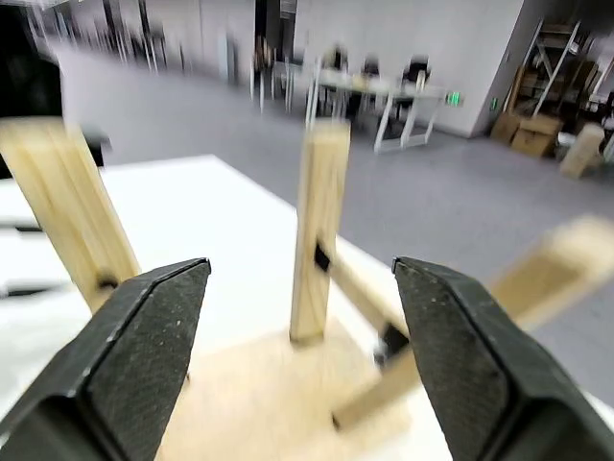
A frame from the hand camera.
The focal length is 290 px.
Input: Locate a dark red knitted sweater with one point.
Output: no dark red knitted sweater in this image
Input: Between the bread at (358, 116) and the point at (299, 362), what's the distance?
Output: bread not found
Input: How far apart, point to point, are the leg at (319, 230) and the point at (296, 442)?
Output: 17.4cm
